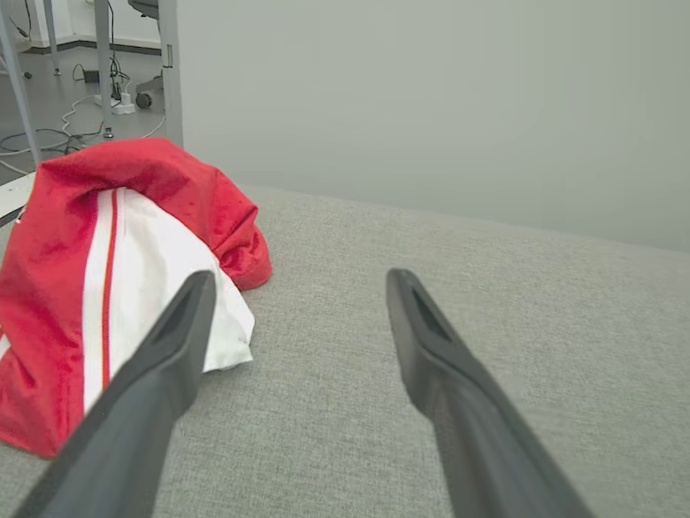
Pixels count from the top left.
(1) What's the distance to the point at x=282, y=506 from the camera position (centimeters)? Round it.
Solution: 19
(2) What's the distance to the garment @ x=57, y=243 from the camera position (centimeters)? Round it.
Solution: 21
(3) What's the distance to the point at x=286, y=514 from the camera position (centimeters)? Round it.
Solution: 19
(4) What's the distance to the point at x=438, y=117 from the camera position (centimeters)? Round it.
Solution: 65
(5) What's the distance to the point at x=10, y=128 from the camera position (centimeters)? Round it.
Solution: 140
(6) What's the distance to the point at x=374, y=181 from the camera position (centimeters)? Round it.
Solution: 71
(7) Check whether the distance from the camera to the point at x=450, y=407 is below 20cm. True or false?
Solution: true
